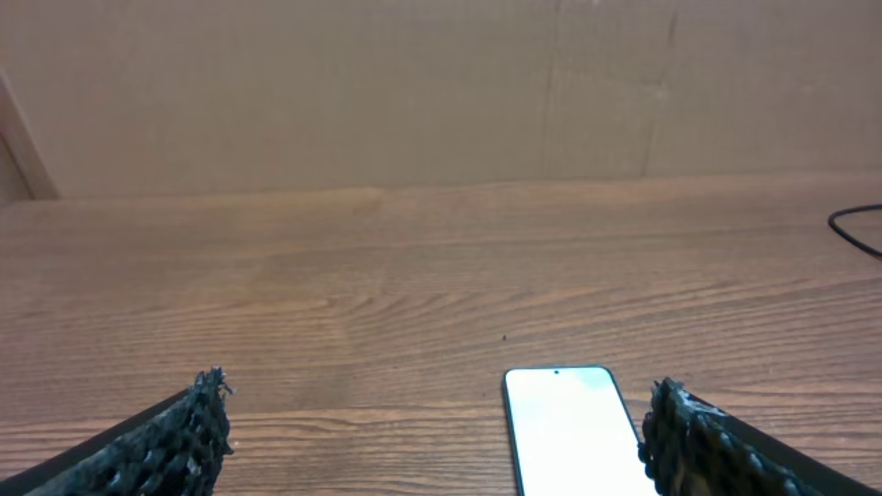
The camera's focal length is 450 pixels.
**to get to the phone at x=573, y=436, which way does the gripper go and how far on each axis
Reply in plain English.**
The TCP reaches the phone at x=573, y=436 after a tool-frame translation of 80 millimetres right, 147 millimetres down and 121 millimetres forward.

